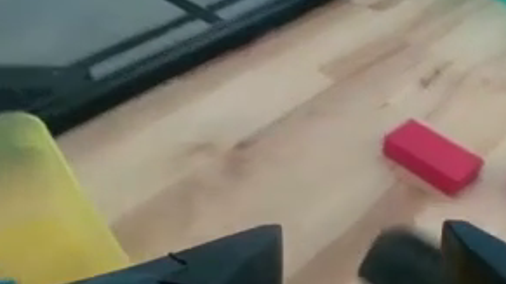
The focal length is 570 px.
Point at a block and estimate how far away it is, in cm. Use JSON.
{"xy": [419, 150], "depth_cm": 37.0}
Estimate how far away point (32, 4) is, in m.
2.33
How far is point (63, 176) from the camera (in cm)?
31.1
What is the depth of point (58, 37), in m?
2.15
